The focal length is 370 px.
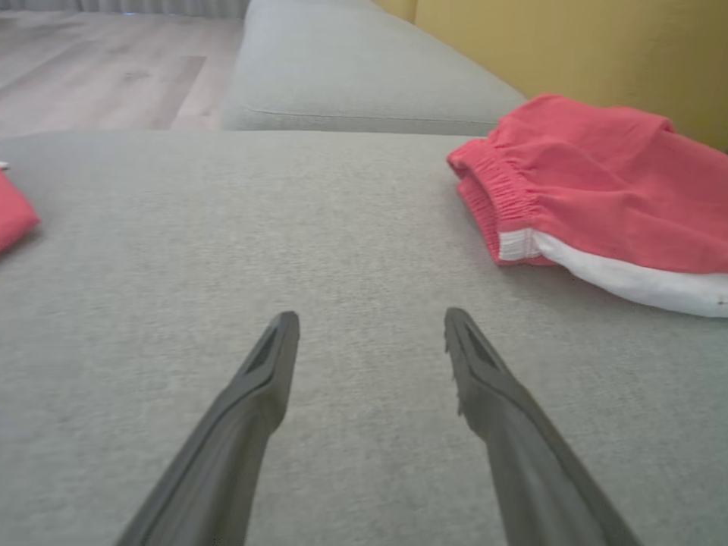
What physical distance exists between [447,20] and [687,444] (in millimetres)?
1290

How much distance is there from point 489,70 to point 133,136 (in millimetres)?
844

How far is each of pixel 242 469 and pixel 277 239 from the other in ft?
0.562

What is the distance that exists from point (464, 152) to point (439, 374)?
0.142 meters

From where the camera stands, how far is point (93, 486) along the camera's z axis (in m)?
0.124

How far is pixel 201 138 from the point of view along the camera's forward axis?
0.345 m

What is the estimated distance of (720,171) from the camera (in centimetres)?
24.4

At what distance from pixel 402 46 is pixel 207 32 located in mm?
2353

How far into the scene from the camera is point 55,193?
0.251 meters

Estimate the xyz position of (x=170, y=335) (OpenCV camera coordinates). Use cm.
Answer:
(-8.9, 2.9, 16.9)

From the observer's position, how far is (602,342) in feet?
0.621

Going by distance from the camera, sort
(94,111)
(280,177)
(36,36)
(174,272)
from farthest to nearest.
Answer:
(36,36)
(94,111)
(280,177)
(174,272)

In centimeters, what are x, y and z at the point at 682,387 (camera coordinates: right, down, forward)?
(15.9, 5.7, 17.5)

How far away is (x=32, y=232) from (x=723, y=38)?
0.831 metres

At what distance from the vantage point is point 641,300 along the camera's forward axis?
0.199 meters

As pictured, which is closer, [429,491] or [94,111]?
[429,491]

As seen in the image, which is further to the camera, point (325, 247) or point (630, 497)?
point (325, 247)

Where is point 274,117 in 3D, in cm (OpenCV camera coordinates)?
(-12.7, -22.1, 53.6)

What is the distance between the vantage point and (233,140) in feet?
1.130

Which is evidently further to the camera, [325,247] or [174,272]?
[325,247]

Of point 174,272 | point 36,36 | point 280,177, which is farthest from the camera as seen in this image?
point 36,36

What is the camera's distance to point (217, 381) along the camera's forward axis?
15.6 centimetres

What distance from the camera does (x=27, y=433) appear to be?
5.26 inches
